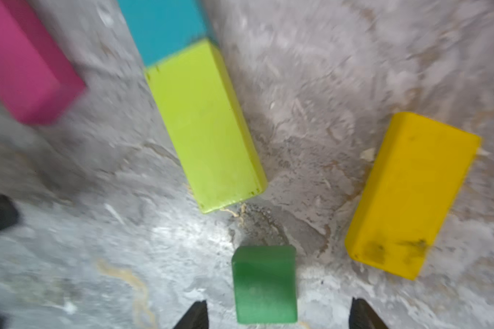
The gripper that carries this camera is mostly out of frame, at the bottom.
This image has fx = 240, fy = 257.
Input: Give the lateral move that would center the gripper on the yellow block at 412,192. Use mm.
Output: right 52 mm
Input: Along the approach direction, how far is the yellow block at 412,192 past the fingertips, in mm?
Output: 24 mm
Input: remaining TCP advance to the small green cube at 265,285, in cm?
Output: 1.4 cm
